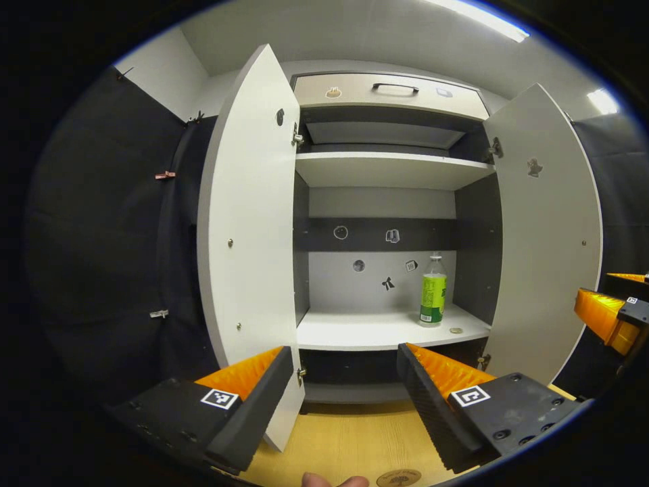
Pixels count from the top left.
Of the two, pixel (286, 152) and the cabinet at pixel (384, 169), which one is farther back? Reply in plain English.
The cabinet at pixel (384, 169) is farther.
Judging by depth only, is the bottle at pixel (433, 298) nearer to the viewer than pixel (186, 329)? Yes or no?
yes
How far into the scene is pixel (429, 92), counting from the camera? I need it in centimeters. Reply in plain English.
About 37 centimeters.
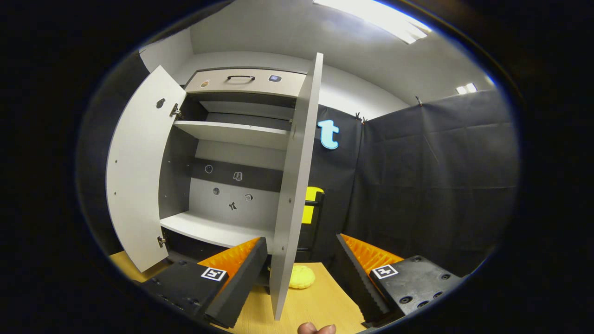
Of the two, pixel (230, 147) and pixel (247, 238), which one is farther back? Reply in plain English.
Pixel (230, 147) is farther.
Judging by depth only, is pixel (220, 82) nearer to the viewer than pixel (385, 190)? Yes or no?
yes
How far into the scene is pixel (200, 112), counting from the camera? I need it in centimeters. Reply in plain English.
About 58 centimeters.
